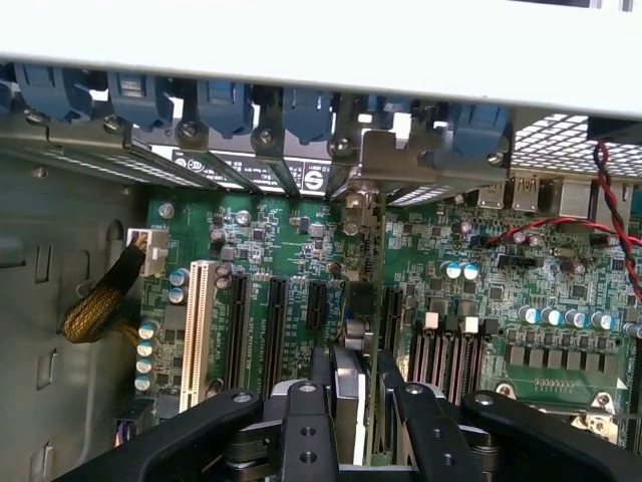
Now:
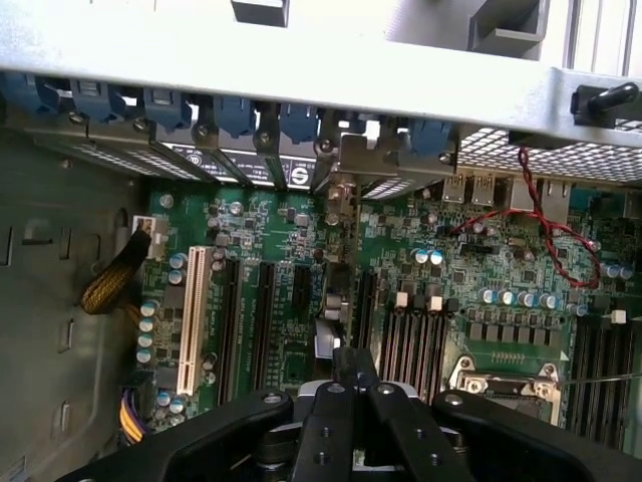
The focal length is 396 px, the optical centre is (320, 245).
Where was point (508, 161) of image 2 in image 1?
[560, 160]
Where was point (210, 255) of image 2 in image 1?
[213, 271]
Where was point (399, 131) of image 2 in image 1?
[436, 125]
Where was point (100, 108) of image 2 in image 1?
[56, 104]
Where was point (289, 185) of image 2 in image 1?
[302, 191]
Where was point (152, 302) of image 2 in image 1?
[152, 323]
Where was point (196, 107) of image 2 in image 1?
[179, 102]
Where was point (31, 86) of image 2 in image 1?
out of view
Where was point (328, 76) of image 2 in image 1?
[344, 46]
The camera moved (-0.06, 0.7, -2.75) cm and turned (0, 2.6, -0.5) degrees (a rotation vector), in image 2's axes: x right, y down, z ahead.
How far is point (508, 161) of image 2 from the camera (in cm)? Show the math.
In image 1: (560, 160)
Lens distortion: small
Without the rotation = (560, 160) rotated by (0, -2.6, 0.5) degrees = (537, 164)
Disparity in x = 537 − 508 = 29 px
Pixels from centre = 537 − 320 = 217 px
Depth = (focal length × move right − pixels from centre × move ahead) ÷ disparity = (396 × (-0.06) − 217 × (-2.75)) ÷ 29 = (-23.76 − (-596.75)) ÷ 29 = 572.99 ÷ 29 = 19.8 cm
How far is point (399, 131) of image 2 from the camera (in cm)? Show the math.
In image 1: (436, 125)
Lens distortion: small
Without the rotation = (436, 125) rotated by (0, -2.6, 0.5) degrees = (418, 127)
Disparity in x = 418 − 399 = 19 px
Pixels from centre = 418 − 320 = 98 px
Depth = (focal length × move right − pixels from centre × move ahead) ÷ disparity = (396 × (-0.06) − 98 × (-2.75)) ÷ 19 = (-23.76 − (-269.5)) ÷ 19 = 245.74 ÷ 19 = 12.9 cm
